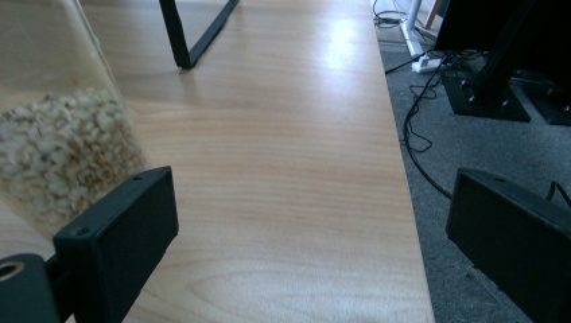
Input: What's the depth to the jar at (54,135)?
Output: around 12 cm
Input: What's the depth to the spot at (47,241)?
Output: around 15 cm
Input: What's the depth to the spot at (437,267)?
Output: around 79 cm
